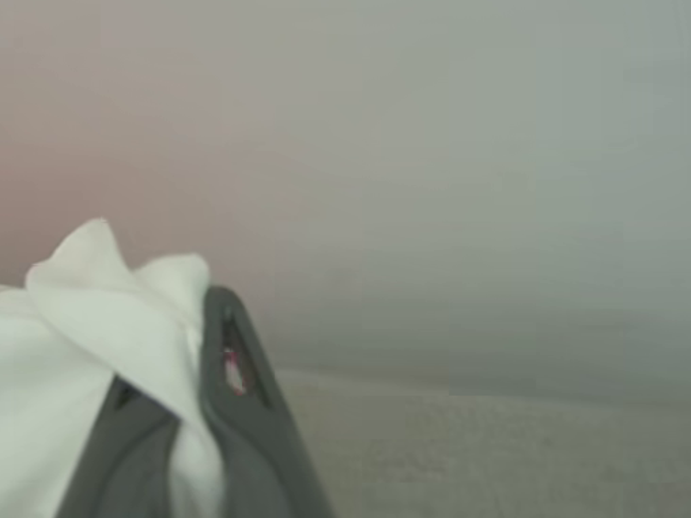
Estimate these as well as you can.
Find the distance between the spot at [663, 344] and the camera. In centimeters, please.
50.1 cm
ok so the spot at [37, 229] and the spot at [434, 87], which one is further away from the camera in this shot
The spot at [37, 229]
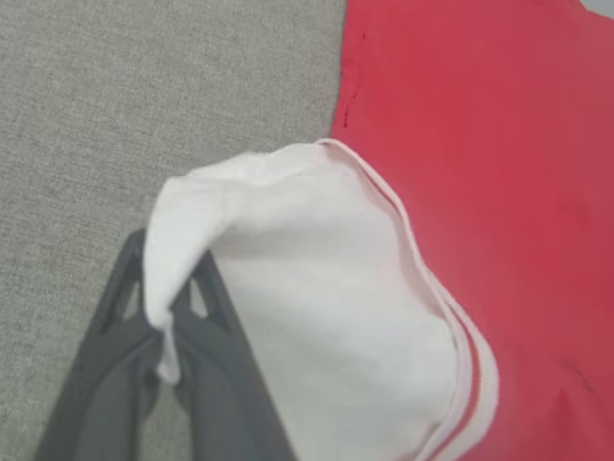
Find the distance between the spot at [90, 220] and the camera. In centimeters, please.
20.1 cm
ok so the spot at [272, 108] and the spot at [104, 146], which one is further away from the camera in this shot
The spot at [272, 108]
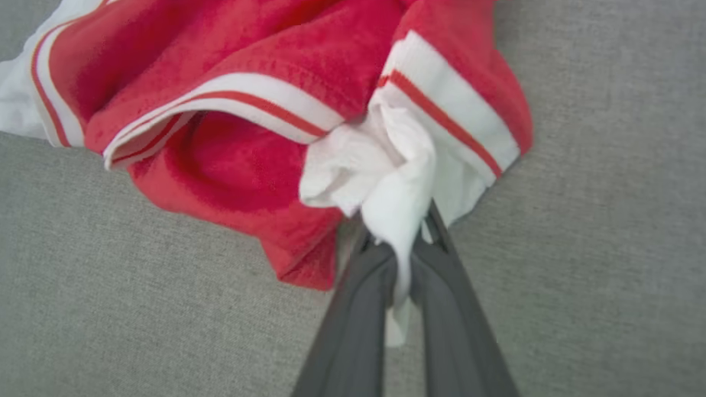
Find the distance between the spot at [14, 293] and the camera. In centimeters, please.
23.0 cm
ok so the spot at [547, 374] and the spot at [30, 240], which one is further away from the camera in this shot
The spot at [30, 240]
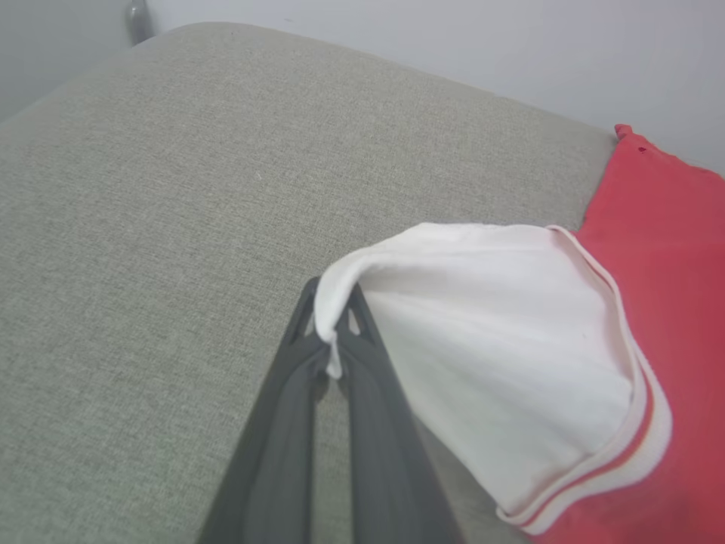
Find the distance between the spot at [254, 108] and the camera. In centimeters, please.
27.4 cm
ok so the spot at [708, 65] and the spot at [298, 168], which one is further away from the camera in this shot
The spot at [708, 65]
